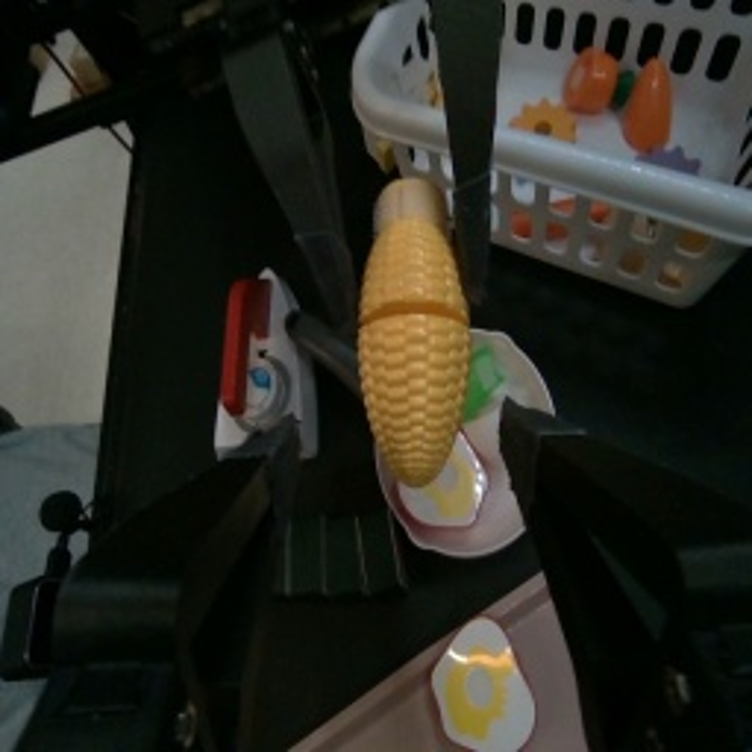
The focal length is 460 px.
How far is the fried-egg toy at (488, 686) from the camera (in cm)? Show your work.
True span ≈ 5.1 cm
Edge pixels: (435, 700), (523, 677)
Span in pixels = √((523 − 435)² + (700 − 677)²) = 91 px
Depth = focal length × true span / span in pixels = 460 × 5.1 / 91 = 25.8 cm
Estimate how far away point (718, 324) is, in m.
0.318
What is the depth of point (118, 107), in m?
0.581
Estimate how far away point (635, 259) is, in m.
0.318
